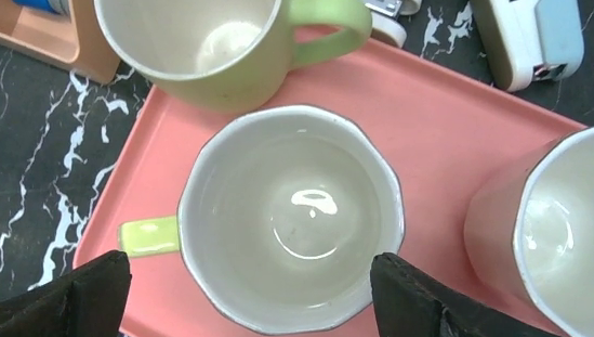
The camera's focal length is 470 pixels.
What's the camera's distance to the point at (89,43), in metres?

0.27 m

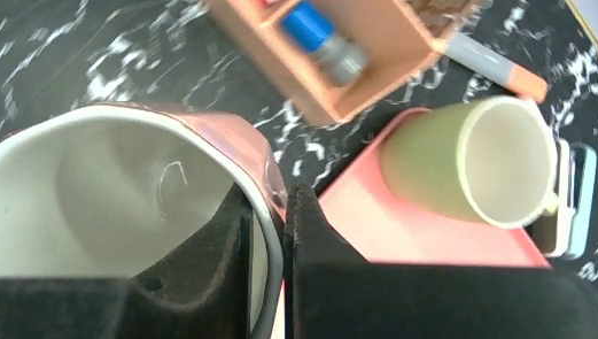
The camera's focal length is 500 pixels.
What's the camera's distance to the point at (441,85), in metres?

0.42 m

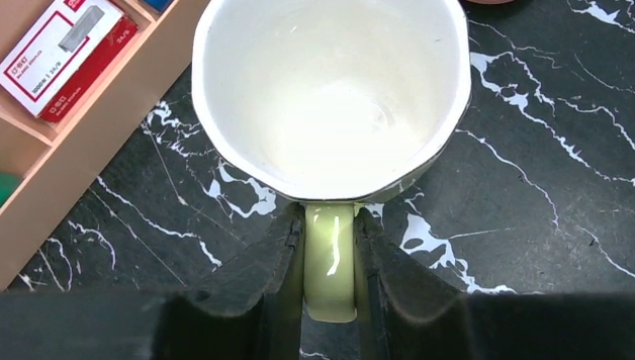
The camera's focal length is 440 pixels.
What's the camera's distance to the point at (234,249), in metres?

0.24 m

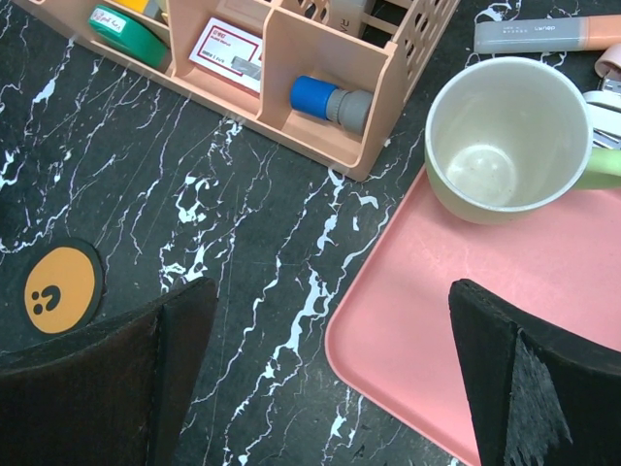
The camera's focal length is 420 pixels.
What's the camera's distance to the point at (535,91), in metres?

0.22 m

